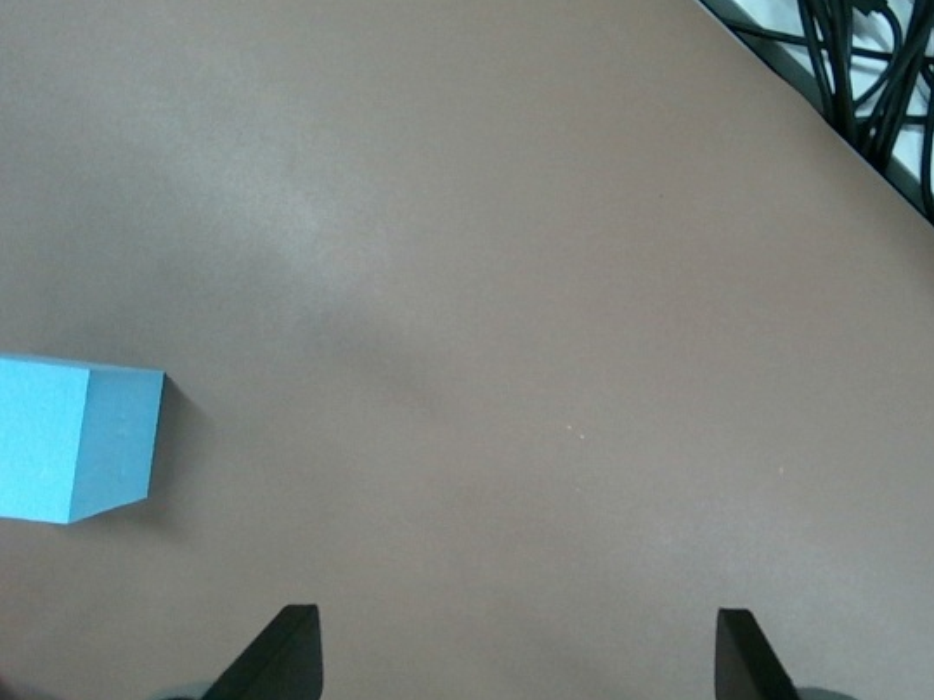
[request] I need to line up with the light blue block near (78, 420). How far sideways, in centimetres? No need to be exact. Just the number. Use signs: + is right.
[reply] -17
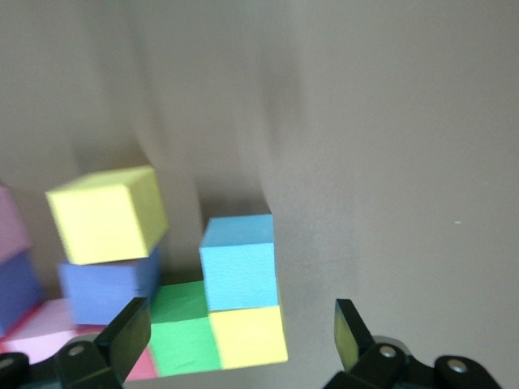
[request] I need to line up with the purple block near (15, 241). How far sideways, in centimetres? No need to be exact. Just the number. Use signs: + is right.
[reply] -23
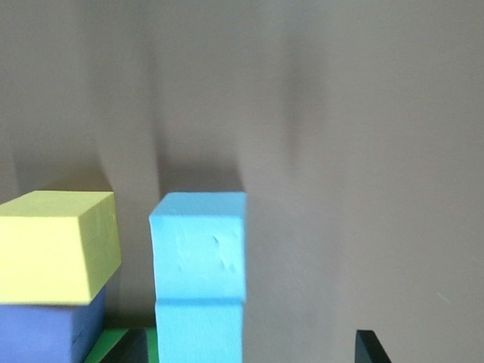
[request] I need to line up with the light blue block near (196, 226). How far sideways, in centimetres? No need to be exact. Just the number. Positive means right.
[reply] -4
